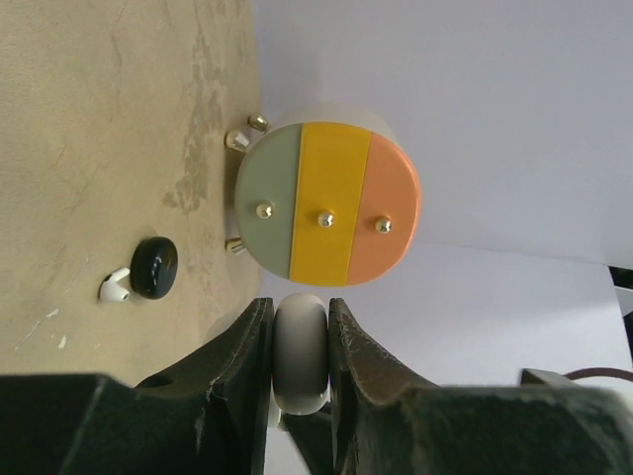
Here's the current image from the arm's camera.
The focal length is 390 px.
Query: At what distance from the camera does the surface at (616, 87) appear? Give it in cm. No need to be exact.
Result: It's about 58 cm away.
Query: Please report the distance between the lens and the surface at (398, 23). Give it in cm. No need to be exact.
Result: Approximately 54 cm.
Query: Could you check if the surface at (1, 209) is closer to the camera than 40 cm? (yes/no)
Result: Yes.
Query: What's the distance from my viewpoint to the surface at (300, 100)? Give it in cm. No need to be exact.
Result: Its depth is about 66 cm.
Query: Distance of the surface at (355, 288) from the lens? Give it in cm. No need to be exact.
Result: About 94 cm from the camera.
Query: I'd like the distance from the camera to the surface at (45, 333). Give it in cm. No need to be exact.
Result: Depth: 20 cm.
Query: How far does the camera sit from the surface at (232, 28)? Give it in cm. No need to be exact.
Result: About 45 cm from the camera.
